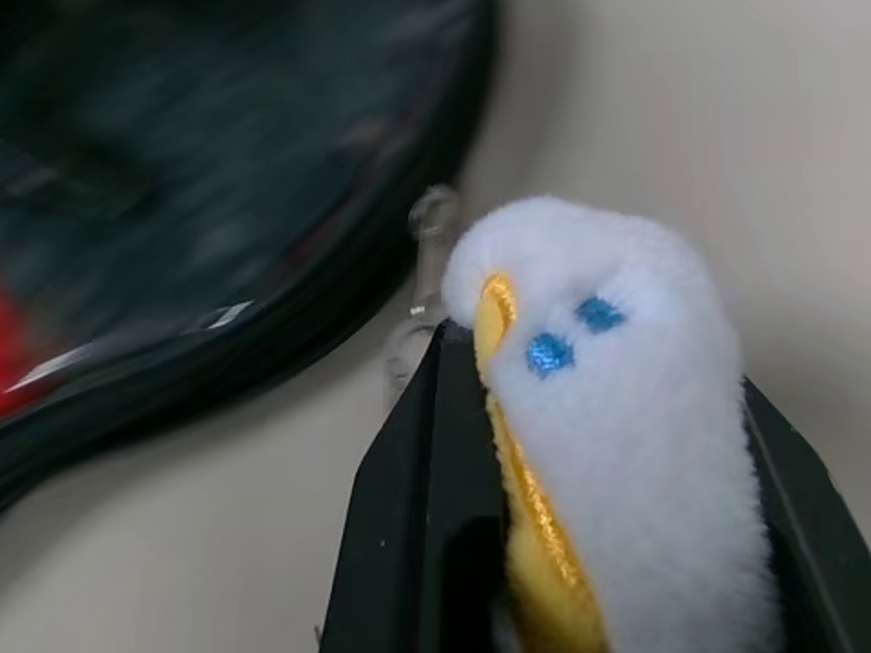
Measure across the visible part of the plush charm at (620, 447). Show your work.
Actual size ≈ 2.3 cm
Edges: (502, 466), (742, 429)
Apparent size = √((742 - 502)² + (466 - 429)²) = 243 px
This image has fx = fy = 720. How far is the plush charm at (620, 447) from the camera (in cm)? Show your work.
Distance = focal length · actual size / apparent size = 720 · 2.3 / 243 = 6.8 cm
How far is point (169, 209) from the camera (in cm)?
16.7
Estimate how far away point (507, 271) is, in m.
0.08
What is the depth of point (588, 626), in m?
0.06
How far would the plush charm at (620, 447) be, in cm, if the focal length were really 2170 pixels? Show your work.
Distance = focal length · actual size / apparent size = 2170 · 2.3 / 243 = 20.5 cm
